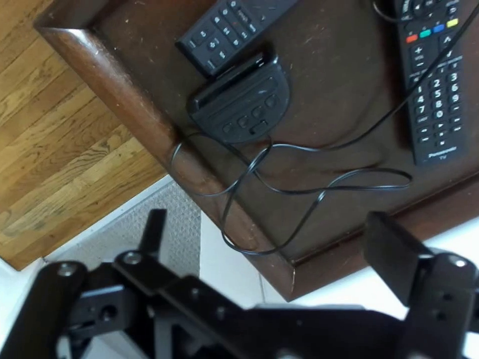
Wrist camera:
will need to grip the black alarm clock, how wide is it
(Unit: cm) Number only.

8.9

